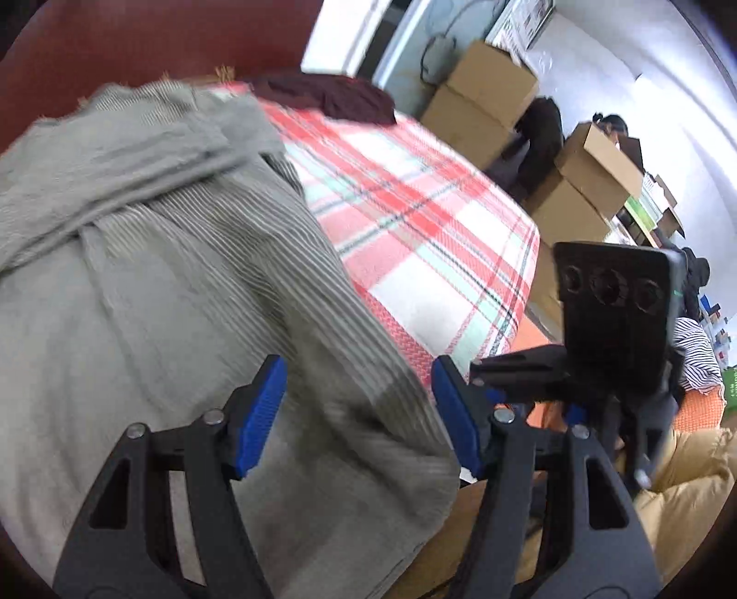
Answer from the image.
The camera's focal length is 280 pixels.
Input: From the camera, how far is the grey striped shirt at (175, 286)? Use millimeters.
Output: roughly 155 millimeters
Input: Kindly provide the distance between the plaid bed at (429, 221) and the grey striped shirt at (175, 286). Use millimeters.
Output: roughly 284 millimeters
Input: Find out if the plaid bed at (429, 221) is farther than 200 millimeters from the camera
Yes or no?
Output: yes
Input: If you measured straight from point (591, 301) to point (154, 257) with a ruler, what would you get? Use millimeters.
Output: roughly 273 millimeters
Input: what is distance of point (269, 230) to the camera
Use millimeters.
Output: roughly 188 millimeters
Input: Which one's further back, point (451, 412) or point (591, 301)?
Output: point (591, 301)
